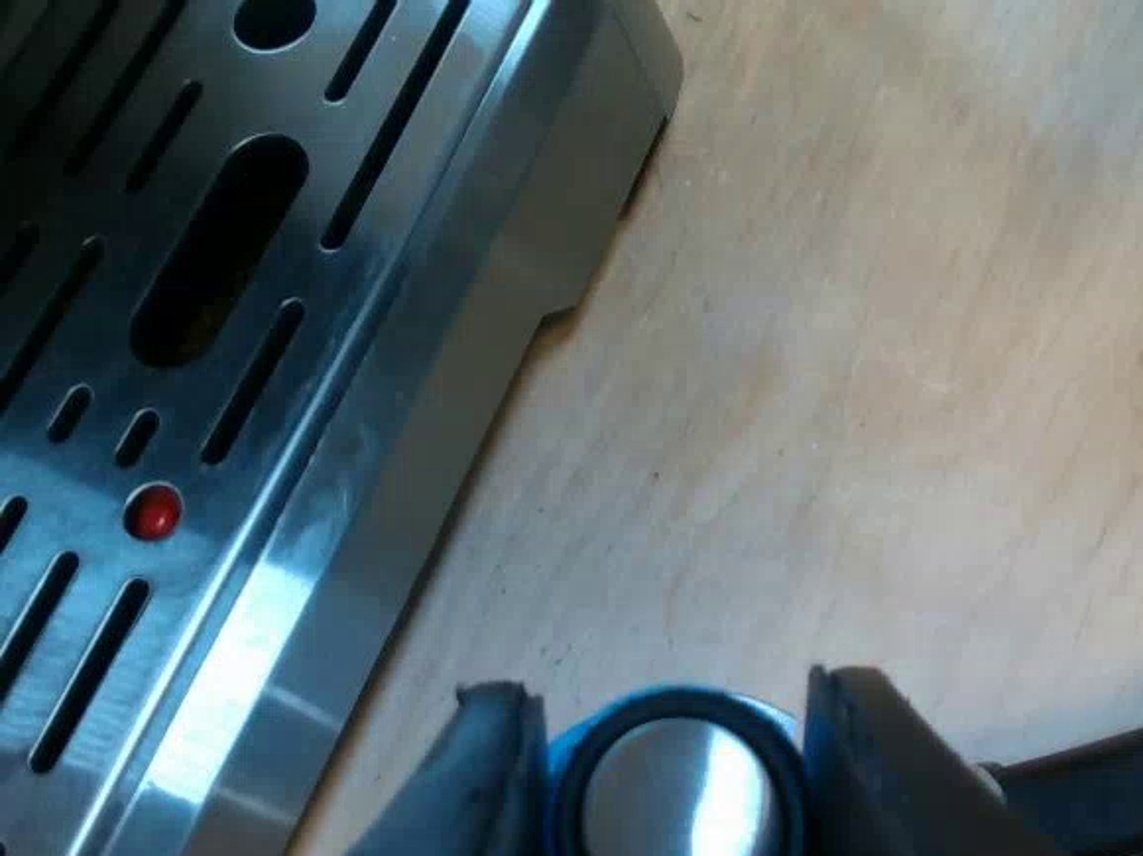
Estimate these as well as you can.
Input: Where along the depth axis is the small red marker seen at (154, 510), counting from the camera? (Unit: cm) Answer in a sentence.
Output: The camera is 22.1 centimeters from the small red marker seen at (154, 510).
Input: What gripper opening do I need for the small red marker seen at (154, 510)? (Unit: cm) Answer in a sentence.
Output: That'd be about 1.0 centimeters.
